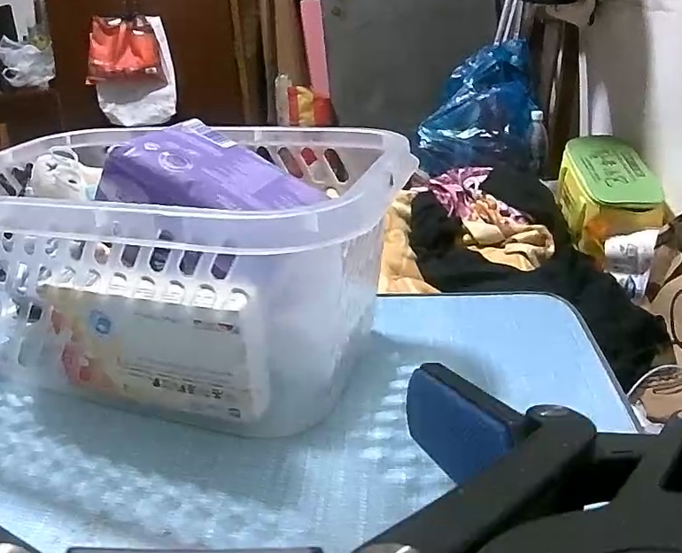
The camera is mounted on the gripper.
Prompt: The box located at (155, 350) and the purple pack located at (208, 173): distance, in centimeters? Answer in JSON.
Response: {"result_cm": 10.5}

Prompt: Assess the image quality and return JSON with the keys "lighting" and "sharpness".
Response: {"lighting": "indoor light, with a bright tabletop and a dimmer background", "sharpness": "somewhat soft, with fine print hard to read"}

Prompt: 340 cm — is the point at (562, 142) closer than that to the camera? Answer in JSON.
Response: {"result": true}

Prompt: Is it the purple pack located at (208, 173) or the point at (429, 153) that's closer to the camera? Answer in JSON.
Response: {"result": "purple pack located at (208, 173)"}

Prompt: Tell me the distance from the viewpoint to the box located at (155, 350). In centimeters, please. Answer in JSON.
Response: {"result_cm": 33.2}

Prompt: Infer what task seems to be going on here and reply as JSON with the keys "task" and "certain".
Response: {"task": "possibly putting items into or taking them out of a plastic basket on a table", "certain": false}

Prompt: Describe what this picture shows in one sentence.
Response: A clear plastic basket holding a purple pack and other items stands on a light blue table, with a dark gripper in the foreground and a cluttered room with bags and a pile of cloth behind.

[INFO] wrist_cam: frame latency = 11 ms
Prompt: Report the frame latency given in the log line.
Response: 11 ms

